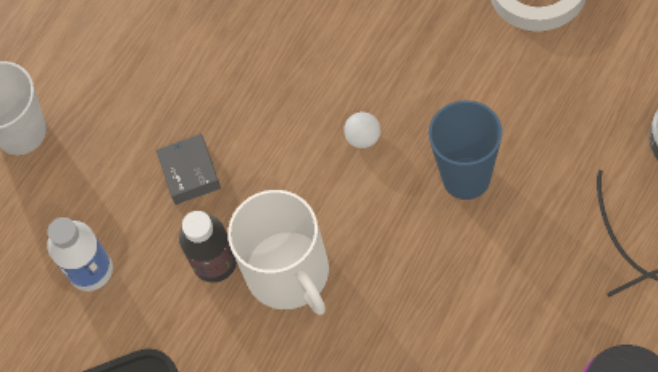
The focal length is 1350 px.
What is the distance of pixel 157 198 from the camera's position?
59.20 inches

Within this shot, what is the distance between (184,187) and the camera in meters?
1.479

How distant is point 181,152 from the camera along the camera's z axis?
1.498 metres

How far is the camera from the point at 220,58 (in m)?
1.572

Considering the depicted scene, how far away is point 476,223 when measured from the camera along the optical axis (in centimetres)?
145.1

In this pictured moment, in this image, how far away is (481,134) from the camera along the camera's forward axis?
1.431m

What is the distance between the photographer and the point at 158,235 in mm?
1484

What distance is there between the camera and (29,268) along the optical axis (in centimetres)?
148.4

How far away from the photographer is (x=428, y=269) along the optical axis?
4.704 feet
